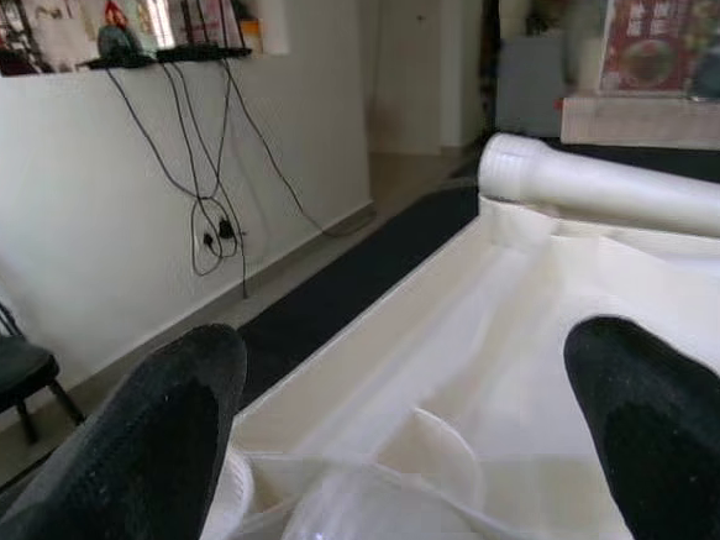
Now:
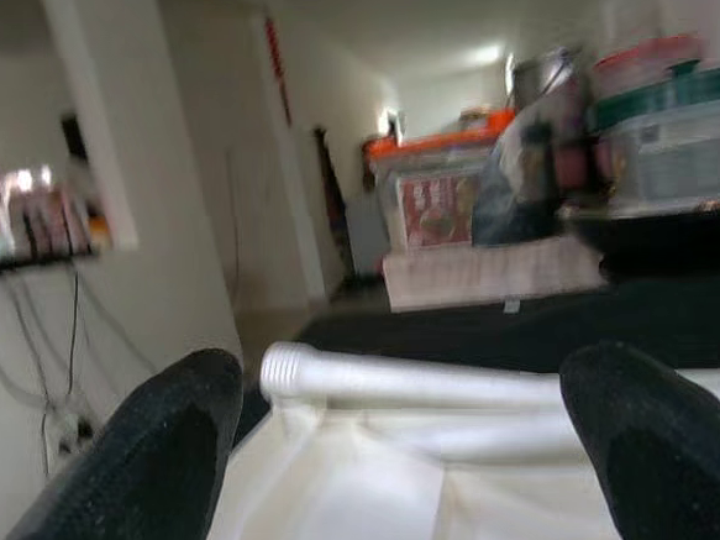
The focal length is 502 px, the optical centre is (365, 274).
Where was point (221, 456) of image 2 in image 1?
on the gripper
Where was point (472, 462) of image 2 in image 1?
out of view
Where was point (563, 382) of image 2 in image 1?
on the gripper
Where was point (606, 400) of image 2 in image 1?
on the gripper
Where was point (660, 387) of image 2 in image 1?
on the gripper
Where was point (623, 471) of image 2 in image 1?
on the gripper
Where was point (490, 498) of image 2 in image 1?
out of view
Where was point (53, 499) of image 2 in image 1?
on the gripper
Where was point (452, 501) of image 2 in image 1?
out of view
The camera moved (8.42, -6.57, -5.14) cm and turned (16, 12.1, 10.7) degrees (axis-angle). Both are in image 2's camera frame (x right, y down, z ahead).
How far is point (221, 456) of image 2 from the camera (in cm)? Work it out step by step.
Match in image 1: it moves with the camera, so can't triangulate
Depth ≈ 8.4 cm
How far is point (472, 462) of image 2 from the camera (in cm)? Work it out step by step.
Match in image 1: out of view, so can't triangulate
Depth ≈ 26.3 cm
